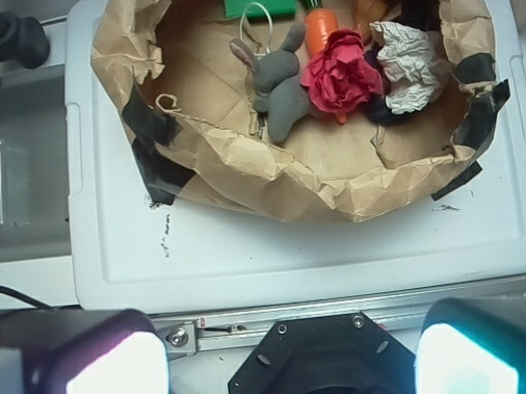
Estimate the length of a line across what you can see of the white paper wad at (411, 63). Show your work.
Physical span: about 4.3 cm
Endpoints: (384, 69), (440, 58)
Span in pixels = sqrt((440 - 384)^2 + (69 - 58)^2) = 57 px
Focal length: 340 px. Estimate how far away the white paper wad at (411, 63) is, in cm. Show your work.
Depth = focal length * physical span / span in pixels = 340 * 4.3 / 57 = 25.6 cm
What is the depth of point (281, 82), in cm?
26.8
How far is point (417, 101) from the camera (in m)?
0.263
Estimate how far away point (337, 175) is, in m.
0.292
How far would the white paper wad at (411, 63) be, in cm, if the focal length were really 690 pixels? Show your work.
Depth = focal length * physical span / span in pixels = 690 * 4.3 / 57 = 52.1 cm
